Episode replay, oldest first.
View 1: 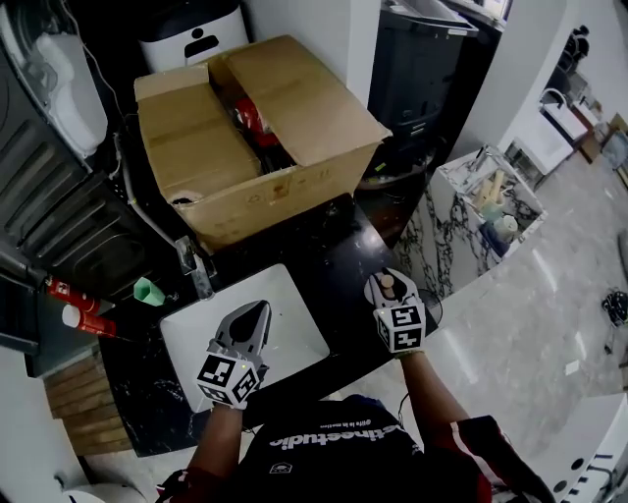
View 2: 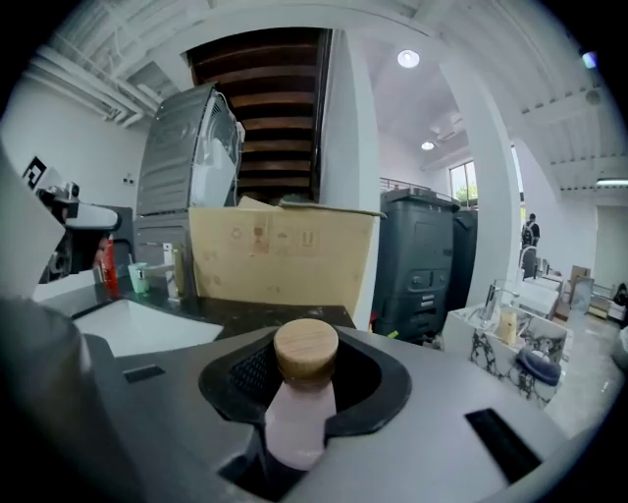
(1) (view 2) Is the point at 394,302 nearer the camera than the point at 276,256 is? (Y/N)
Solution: N.
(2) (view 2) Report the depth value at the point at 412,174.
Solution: About 308.8cm.
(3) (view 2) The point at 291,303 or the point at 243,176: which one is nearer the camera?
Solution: The point at 291,303.
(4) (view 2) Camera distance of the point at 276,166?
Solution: About 184.3cm.
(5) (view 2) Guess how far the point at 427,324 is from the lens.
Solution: About 76.3cm.
